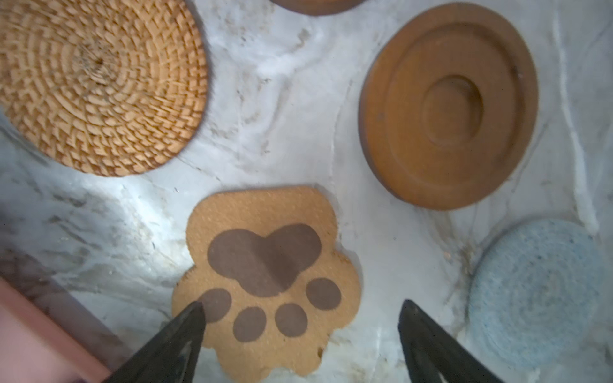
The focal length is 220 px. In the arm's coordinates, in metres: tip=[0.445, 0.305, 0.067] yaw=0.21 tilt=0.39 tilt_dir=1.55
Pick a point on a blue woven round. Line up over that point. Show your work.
Blue woven round: pixel (537, 281)
Spot straight below the gripper: (297, 271)
Offset right in the picture ≈ 0.170 m
Offset up in the picture ≈ -0.014 m
Picture right, in the arm's axes = (cos(yaw), sin(yaw)) = (cos(0.21), sin(0.21)) = (0.978, 0.208)
Picture up, in the arm's axes = (-sin(yaw), cos(yaw)) = (-0.208, 0.978)
Move = offset right × picture right + offset up × picture up = 0.170 × (0.978, 0.208) + (-0.014) × (-0.208, 0.978) = (0.169, 0.022) m
New position = tip + move = (0.445, 0.305) + (0.169, 0.022) = (0.614, 0.327) m
Distance to move = √(0.169² + 0.022²) = 0.170 m
Lined up before the move (within 0.02 m)? 0.170 ≥ 0.02, so no
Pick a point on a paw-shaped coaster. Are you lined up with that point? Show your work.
Paw-shaped coaster: pixel (275, 286)
Spot straight below the gripper: (297, 271)
Offset right in the picture ≈ -0.014 m
Offset up in the picture ≈ -0.009 m
Picture right, in the arm's axes = (cos(yaw), sin(yaw)) = (cos(0.21), sin(0.21)) = (0.978, 0.208)
Picture up, in the arm's axes = (-sin(yaw), cos(yaw)) = (-0.208, 0.978)
Move = offset right × picture right + offset up × picture up = -0.014 × (0.978, 0.208) + (-0.009) × (-0.208, 0.978) = (-0.012, -0.012) m
New position = tip + move = (0.445, 0.305) + (-0.012, -0.012) = (0.433, 0.293) m
Distance to move = √((-0.012)² + (-0.012)²) = 0.017 m
Lined up (within 0.02 m)? 0.017 < 0.02, so yes
